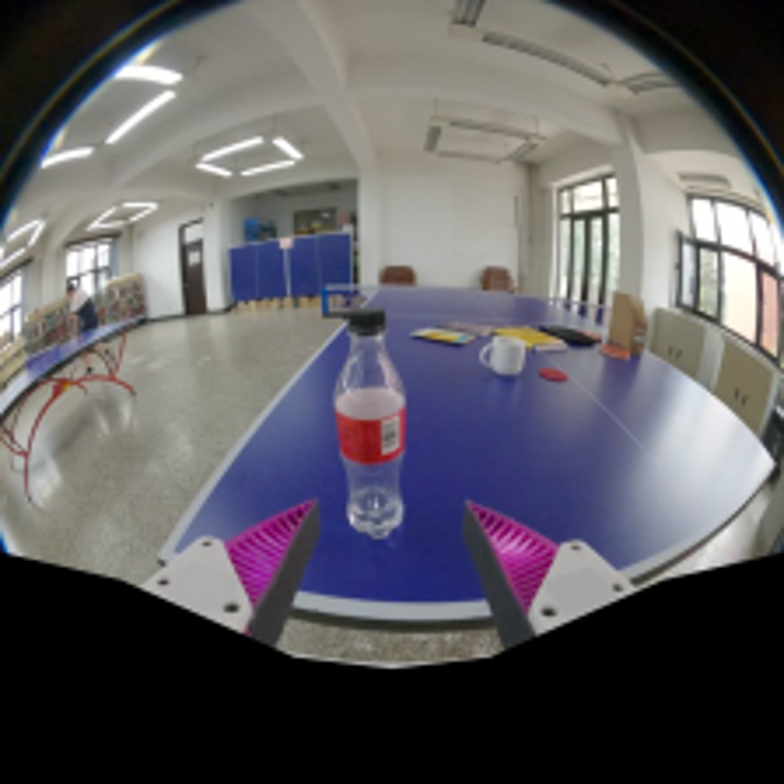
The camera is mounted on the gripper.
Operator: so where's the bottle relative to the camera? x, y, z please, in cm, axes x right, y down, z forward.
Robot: (-1.9, -0.1, 24.6)
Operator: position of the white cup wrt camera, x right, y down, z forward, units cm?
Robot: (29.5, -9.0, 73.3)
